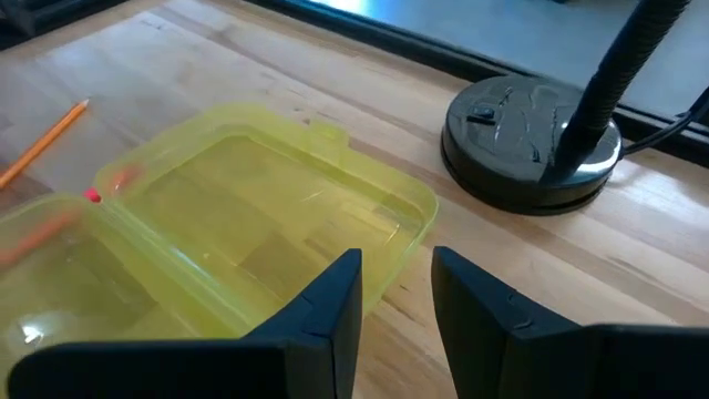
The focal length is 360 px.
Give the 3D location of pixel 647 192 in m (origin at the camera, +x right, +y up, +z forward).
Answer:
(0.209, 0.006, 0.260)

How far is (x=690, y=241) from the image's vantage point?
0.766 feet

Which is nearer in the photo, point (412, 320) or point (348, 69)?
point (412, 320)

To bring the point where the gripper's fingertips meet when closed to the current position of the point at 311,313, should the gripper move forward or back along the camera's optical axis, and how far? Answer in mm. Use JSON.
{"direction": "back", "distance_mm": 43}

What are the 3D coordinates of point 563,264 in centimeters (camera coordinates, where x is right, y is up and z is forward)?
(12.9, -4.0, 22.8)

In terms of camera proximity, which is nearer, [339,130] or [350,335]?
[350,335]

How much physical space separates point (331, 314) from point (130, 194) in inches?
10.69

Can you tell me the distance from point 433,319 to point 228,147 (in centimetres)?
21.8

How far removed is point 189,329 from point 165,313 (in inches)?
0.82

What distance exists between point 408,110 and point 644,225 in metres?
0.20

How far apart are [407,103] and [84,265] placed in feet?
0.93

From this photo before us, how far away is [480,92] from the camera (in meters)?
0.29

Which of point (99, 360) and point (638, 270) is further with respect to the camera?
point (638, 270)

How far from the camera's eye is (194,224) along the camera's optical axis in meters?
0.26

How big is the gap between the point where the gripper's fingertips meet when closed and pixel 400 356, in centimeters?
11.2

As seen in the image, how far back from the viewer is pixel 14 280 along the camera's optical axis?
23.5 centimetres

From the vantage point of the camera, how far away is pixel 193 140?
1.039ft

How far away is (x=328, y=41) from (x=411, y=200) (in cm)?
25.2

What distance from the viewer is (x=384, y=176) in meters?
0.28

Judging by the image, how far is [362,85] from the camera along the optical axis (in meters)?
0.36

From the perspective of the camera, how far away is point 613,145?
0.815 feet

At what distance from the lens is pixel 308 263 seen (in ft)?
0.77

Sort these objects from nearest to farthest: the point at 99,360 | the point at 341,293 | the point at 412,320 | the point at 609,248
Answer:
the point at 99,360 < the point at 341,293 < the point at 412,320 < the point at 609,248

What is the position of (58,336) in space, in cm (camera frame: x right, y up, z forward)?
(-18.1, -8.0, 21.2)

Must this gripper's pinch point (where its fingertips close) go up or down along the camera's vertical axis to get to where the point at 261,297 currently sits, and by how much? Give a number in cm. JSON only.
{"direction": "down", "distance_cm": 4.1}

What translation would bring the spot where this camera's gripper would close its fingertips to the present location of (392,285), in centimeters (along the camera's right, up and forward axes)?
(0.9, -3.4, 11.5)

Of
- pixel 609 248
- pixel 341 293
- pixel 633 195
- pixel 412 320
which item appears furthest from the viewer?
pixel 633 195
